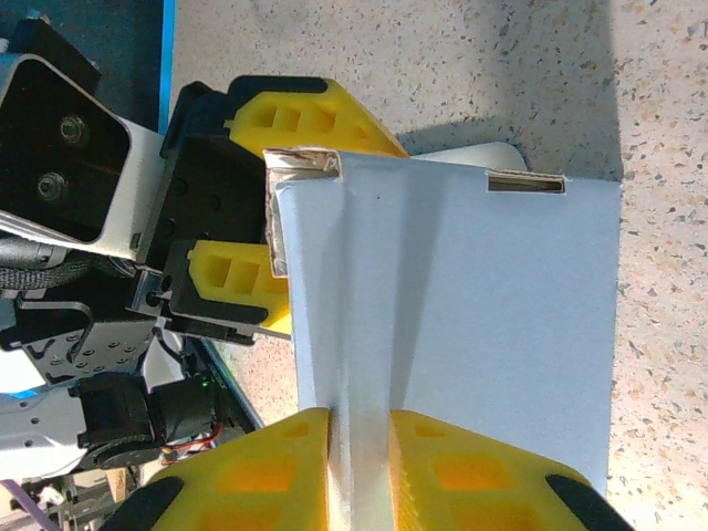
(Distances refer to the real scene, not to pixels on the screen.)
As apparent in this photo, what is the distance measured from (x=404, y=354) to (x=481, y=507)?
0.142 feet

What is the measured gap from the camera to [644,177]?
0.506 feet

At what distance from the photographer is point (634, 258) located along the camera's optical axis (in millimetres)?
159

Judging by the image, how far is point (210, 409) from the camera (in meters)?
0.460

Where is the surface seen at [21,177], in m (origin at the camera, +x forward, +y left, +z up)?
(0.115, 0.090, 0.025)

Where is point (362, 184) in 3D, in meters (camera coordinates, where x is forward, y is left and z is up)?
(0.090, -0.001, 0.018)

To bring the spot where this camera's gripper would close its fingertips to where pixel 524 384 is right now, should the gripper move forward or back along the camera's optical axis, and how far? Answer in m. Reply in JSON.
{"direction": "forward", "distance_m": 0.031}

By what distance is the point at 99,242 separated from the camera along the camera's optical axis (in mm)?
142

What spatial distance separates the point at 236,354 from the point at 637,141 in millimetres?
399

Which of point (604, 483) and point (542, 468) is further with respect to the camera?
point (604, 483)

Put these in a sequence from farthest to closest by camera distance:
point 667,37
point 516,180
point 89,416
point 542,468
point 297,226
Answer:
1. point 89,416
2. point 667,37
3. point 516,180
4. point 297,226
5. point 542,468

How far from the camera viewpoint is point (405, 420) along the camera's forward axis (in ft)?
0.271

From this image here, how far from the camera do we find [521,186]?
11.8cm

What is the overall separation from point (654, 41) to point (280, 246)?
0.149 metres

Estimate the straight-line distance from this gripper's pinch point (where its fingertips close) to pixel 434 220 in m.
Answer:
0.049

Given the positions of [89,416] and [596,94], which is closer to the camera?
[596,94]

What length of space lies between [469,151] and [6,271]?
222 mm

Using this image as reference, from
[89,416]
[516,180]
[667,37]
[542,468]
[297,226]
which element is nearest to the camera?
[542,468]

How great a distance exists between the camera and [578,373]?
0.459 feet

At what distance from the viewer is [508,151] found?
0.194 m

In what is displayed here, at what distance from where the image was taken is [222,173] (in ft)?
0.560

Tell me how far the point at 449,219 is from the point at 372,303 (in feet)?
0.093

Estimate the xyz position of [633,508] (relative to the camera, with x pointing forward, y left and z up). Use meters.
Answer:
(0.167, -0.109, -0.093)

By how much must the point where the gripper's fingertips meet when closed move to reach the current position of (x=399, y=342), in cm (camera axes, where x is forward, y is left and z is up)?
(0.5, -0.9, 1.8)

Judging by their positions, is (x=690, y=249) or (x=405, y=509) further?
(x=690, y=249)

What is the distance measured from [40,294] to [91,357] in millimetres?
59

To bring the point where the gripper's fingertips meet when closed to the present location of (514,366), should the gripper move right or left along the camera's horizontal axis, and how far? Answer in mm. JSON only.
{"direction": "right", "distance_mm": 43}
